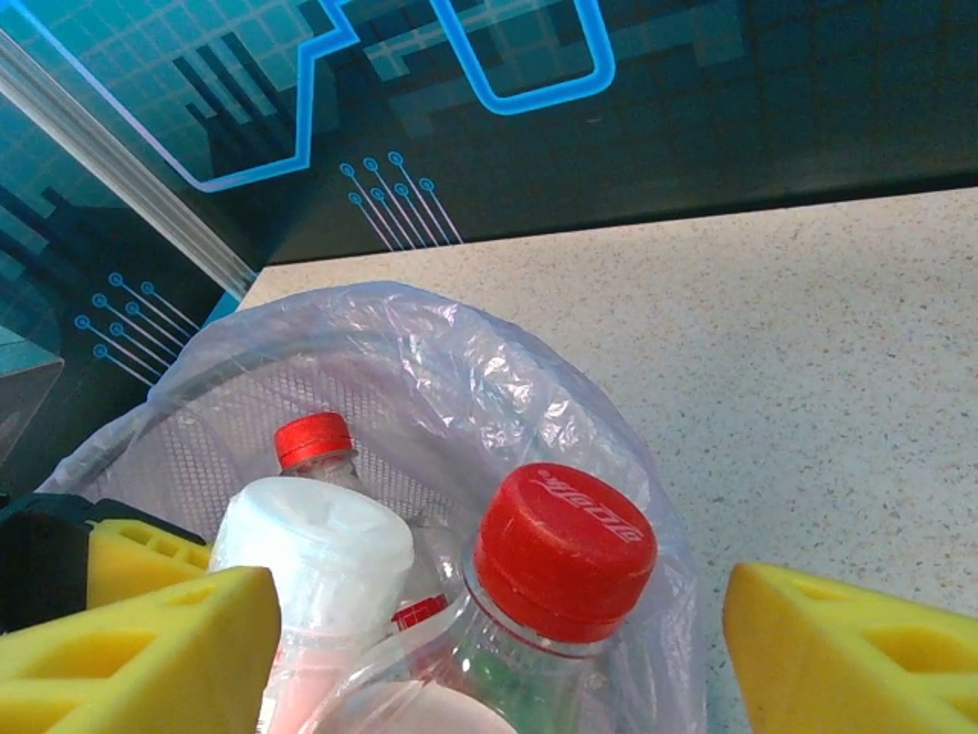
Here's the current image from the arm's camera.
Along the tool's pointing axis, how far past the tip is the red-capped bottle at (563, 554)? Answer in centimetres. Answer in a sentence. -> Depth-wise, along the approach, the red-capped bottle at (563, 554) lies in front of the fingers by 0.6 centimetres.
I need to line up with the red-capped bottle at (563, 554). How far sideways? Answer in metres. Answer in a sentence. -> The TCP must translate sideways to align with the red-capped bottle at (563, 554), by 0.010 metres right.
